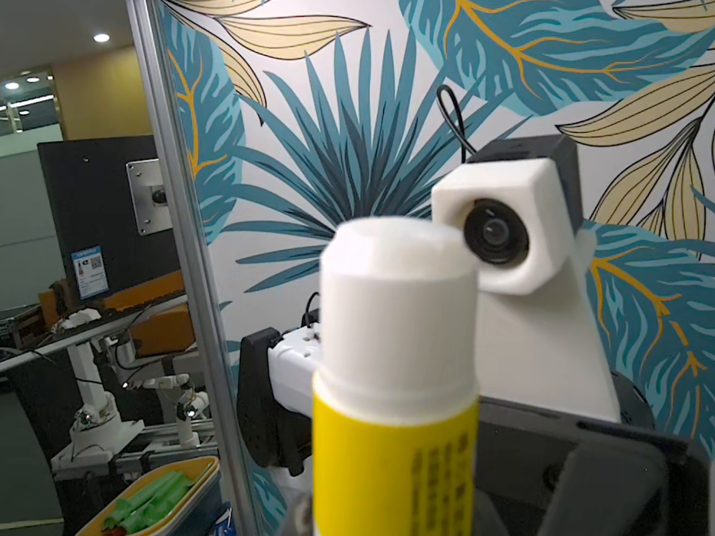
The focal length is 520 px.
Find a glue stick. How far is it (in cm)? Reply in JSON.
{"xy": [395, 392], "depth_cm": 6.7}
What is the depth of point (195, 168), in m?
0.750
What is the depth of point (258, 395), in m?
0.433
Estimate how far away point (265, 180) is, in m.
0.743
